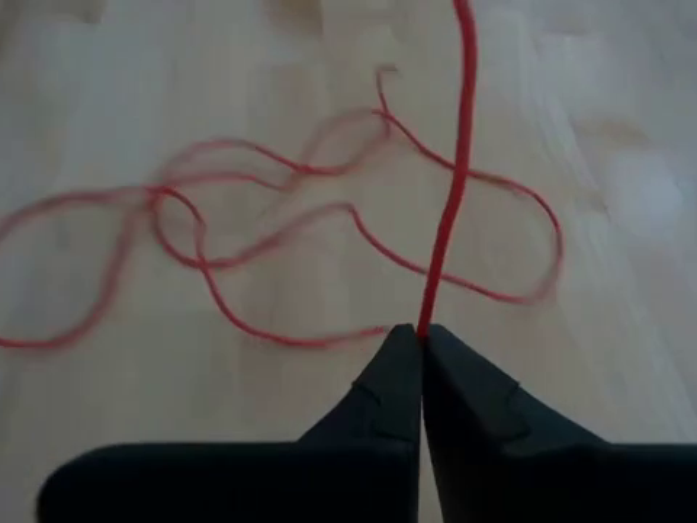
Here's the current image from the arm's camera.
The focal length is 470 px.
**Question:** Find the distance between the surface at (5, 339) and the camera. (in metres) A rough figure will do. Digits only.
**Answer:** 0.18

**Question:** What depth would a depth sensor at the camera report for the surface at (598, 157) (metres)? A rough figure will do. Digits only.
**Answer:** 0.24

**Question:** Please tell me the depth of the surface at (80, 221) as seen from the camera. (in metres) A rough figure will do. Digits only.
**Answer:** 0.21

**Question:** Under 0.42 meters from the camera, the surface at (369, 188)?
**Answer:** Yes.

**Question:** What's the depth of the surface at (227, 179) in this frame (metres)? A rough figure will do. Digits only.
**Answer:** 0.23

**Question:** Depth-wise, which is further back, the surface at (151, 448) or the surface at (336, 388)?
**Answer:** surface at (336, 388)

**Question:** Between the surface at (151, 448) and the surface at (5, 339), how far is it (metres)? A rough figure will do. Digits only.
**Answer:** 0.19

